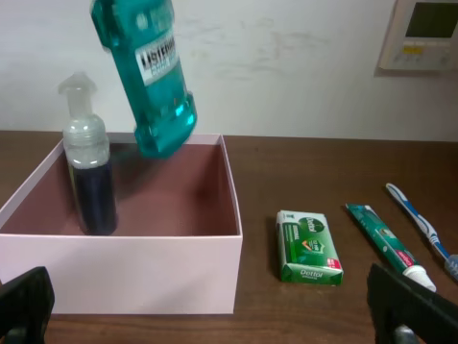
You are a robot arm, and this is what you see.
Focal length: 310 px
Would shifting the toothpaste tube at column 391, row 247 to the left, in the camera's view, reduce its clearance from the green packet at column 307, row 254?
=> Yes.
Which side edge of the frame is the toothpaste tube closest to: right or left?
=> Right.
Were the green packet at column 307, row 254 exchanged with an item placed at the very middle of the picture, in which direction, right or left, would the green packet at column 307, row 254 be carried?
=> Left.
